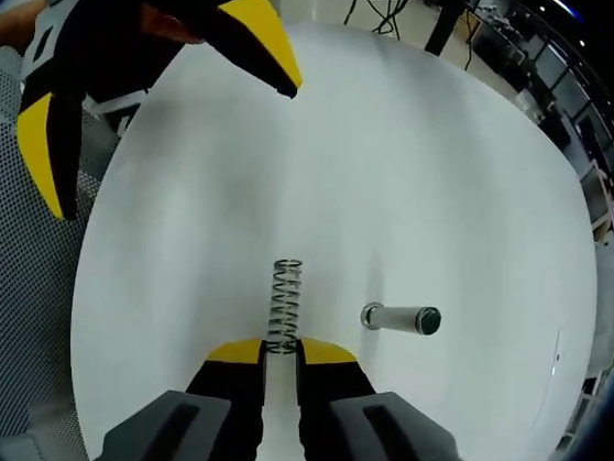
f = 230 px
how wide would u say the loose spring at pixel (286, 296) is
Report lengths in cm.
1.5
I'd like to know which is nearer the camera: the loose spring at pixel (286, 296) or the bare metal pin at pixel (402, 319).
bare metal pin
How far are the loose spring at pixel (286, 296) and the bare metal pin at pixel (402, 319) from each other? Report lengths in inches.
2.4
